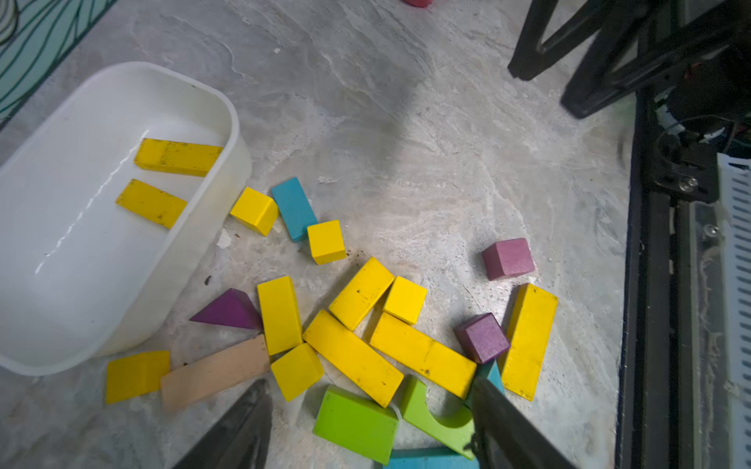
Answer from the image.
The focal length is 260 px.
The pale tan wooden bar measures 30 mm across.
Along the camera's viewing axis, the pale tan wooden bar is 221 mm out.
